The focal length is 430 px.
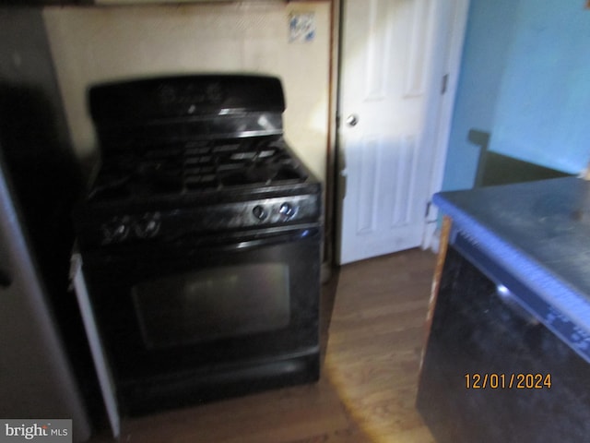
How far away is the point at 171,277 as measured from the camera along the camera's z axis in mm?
1302

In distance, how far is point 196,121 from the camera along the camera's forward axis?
172 cm

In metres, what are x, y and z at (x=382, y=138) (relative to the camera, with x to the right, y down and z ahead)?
(0.45, -0.42, 2.19)

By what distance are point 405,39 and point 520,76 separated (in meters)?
0.57

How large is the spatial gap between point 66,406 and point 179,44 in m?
1.37

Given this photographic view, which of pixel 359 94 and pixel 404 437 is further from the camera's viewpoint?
pixel 359 94

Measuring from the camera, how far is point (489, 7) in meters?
1.88

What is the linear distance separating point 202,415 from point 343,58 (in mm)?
1596

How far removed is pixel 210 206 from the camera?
4.06ft

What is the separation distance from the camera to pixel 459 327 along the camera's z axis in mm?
1131

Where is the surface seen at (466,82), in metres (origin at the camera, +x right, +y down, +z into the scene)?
(0.84, -0.68, 2.10)

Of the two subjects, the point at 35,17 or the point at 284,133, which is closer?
the point at 35,17

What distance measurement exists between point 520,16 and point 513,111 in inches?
14.0

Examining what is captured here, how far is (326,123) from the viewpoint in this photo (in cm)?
199

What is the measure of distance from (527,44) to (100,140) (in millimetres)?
1698

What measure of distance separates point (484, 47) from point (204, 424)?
1.96 meters

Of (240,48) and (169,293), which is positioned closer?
(169,293)

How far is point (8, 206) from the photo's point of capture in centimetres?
104

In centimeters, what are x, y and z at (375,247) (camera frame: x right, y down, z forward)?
(47, 15, 248)

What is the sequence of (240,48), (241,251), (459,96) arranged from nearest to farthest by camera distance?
(241,251), (240,48), (459,96)

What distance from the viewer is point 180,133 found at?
1719 mm

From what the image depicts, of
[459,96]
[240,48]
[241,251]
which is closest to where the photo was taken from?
[241,251]

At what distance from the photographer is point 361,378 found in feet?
5.54
